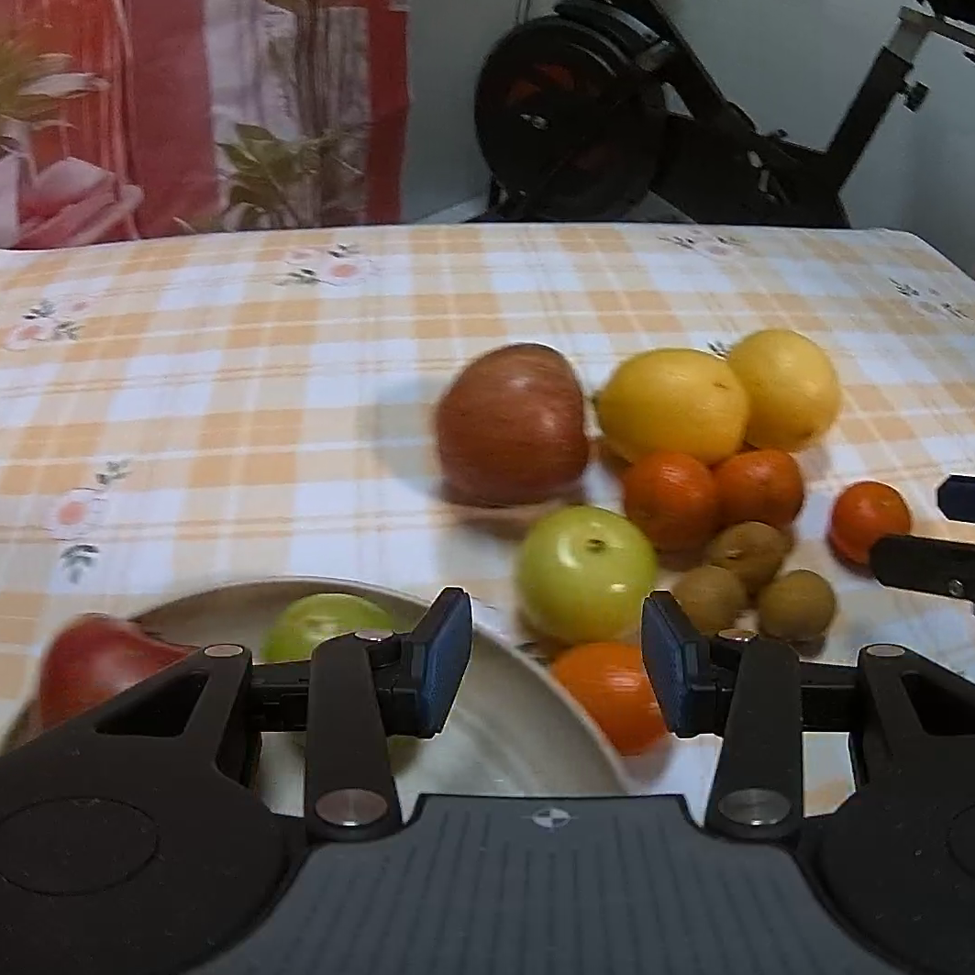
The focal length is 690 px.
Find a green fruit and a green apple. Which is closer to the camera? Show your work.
Green fruit: at (315, 618), depth ≈ 17.3 cm
Green apple: at (585, 565), depth ≈ 21.3 cm
Depths: 17.3 < 21.3
Closer to the camera: green fruit
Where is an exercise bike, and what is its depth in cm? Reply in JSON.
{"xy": [580, 134], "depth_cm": 130.0}
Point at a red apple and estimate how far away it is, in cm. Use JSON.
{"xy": [96, 656], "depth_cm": 13.8}
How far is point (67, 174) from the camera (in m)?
0.51
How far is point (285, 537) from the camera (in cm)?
25.3
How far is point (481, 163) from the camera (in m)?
1.64
